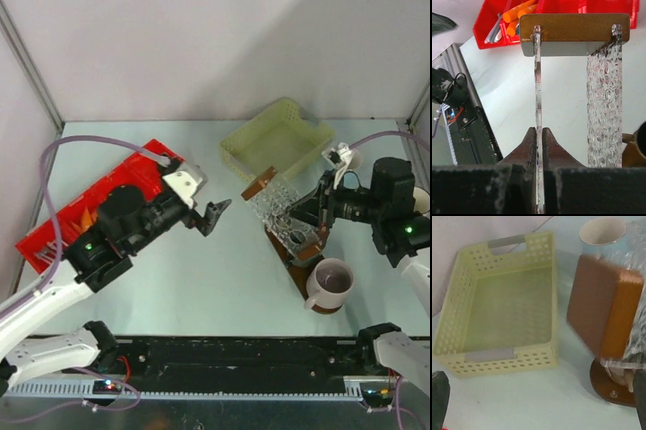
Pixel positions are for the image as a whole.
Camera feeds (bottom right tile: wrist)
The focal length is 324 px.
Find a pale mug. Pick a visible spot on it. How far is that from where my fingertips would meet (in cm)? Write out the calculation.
Where the fingertips would meet: pixel (539, 378), depth ≈ 14.9 cm
Pale mug: pixel (602, 231), depth ≈ 59.6 cm
Forward = object depth - fingertip depth = 59.6 - 14.9 = 44.7 cm
Right of the fingertips ≈ 11.0 cm
Down from the fingertips ≈ -21.3 cm
Distance = √(forward² + right² + down²) = √(44.7² + 11.0² + (-21.3)²) = 50.7 cm
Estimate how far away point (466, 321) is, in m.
0.660
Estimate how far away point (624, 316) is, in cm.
20.5
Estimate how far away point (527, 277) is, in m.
0.710
